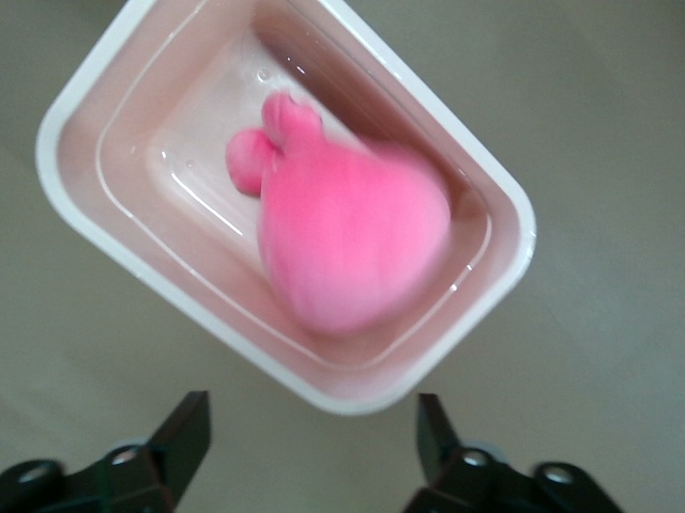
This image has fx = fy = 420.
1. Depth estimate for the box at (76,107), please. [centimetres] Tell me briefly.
28.8 centimetres.
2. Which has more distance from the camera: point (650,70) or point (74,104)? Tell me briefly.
Point (650,70) is further.
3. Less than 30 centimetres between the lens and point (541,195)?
no
